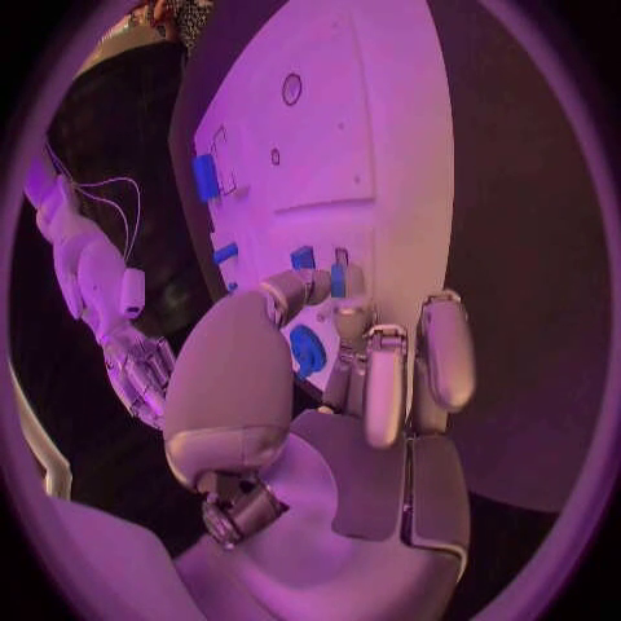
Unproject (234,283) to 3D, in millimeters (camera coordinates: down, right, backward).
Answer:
(-42, -143, -305)

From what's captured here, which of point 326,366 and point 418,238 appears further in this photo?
point 326,366

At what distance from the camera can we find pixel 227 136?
0.14 metres

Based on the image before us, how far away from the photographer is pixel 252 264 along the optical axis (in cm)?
24.0

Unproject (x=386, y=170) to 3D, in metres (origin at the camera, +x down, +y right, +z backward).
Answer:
(-0.069, 0.044, -0.087)

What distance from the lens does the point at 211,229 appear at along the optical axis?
0.31m

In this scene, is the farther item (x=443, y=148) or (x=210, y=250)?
(x=210, y=250)

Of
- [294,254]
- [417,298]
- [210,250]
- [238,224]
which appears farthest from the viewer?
[210,250]

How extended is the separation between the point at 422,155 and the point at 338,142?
0.177ft

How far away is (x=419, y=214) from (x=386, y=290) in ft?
0.17

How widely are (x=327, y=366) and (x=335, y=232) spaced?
143mm

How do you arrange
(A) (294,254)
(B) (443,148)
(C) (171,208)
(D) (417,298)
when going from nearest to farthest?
(B) (443,148) → (D) (417,298) → (A) (294,254) → (C) (171,208)

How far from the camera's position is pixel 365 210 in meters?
0.11

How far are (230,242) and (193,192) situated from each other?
0.694ft

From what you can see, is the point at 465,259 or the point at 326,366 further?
the point at 326,366

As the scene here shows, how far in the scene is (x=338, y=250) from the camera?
13.3cm

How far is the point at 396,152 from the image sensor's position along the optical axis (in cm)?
7.8

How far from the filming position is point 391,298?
0.406ft

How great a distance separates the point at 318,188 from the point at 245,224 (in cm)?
13.3

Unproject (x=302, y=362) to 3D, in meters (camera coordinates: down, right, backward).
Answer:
(0.056, -0.014, -0.238)

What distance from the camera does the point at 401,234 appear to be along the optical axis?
0.10m

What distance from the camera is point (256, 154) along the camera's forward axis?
5.71 inches

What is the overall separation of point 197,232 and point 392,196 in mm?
493
